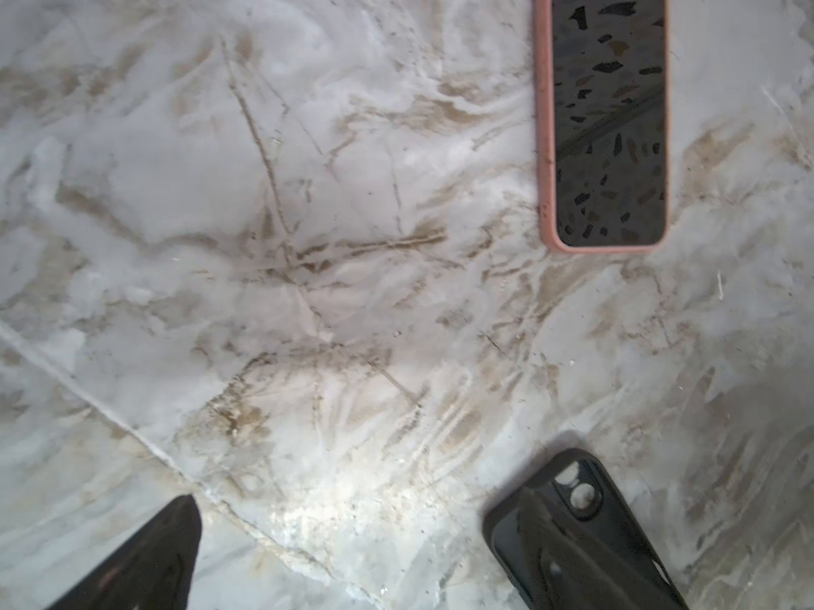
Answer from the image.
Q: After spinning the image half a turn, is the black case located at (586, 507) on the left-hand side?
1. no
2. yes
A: 2
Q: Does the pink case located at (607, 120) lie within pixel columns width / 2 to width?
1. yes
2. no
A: 1
